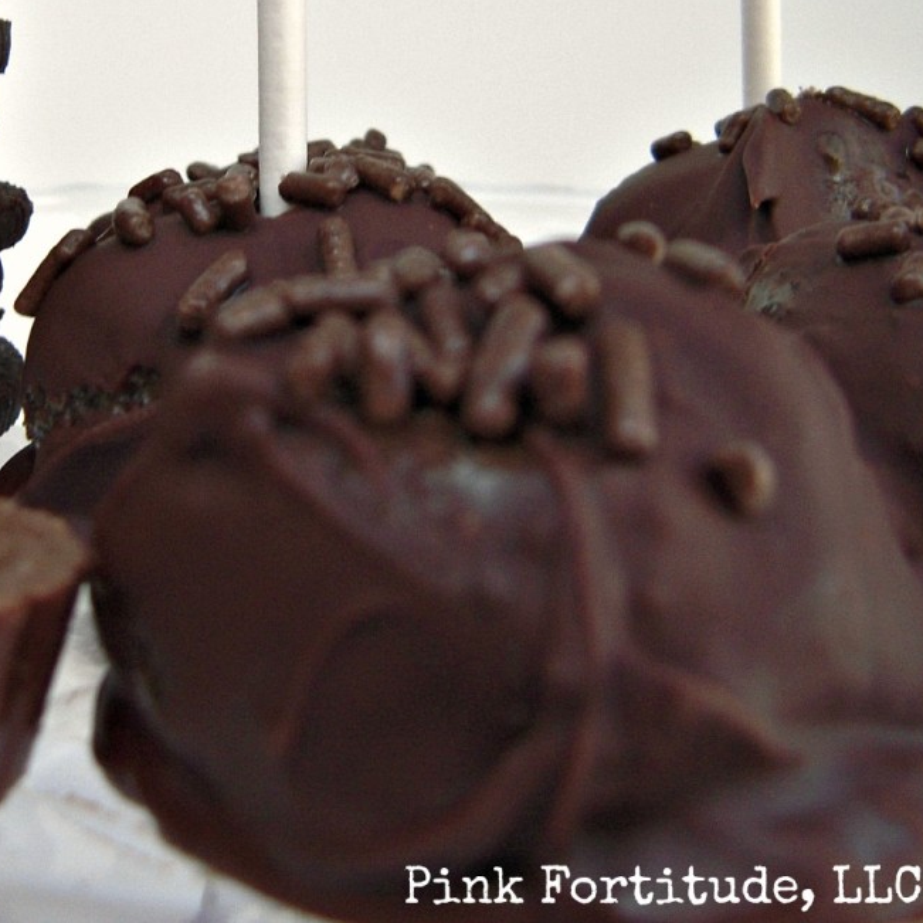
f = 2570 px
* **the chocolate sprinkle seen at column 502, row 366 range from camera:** 13 centimetres
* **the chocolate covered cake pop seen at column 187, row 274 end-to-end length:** 3 centimetres
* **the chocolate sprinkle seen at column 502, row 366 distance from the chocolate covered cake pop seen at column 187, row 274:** 5 centimetres
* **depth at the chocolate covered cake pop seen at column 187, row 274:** 17 centimetres
